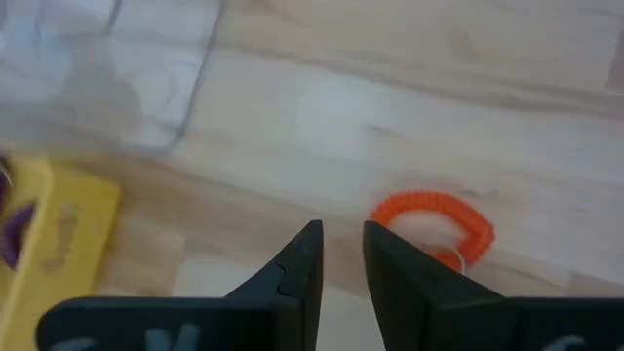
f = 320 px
In the comparison of the purple keychain at (14,228) and the orange spring keychain at (406,201), the gripper's nearest is the orange spring keychain.
